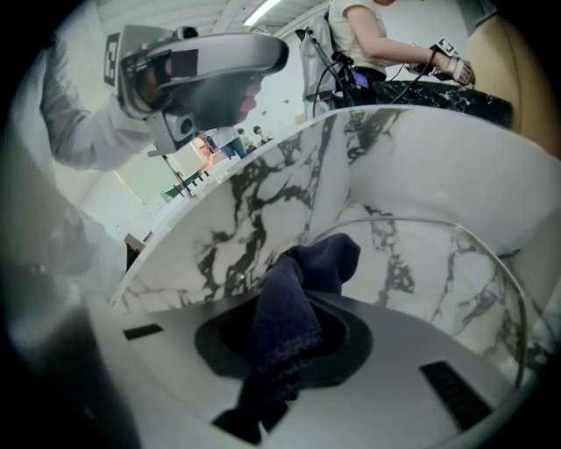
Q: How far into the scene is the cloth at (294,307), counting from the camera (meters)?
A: 0.068 m
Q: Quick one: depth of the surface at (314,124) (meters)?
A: 0.116 m
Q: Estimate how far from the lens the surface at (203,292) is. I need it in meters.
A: 0.097 m
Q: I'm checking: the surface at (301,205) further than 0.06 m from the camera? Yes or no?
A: yes
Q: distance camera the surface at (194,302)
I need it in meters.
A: 0.093 m
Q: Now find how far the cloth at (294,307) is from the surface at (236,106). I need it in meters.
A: 0.182 m
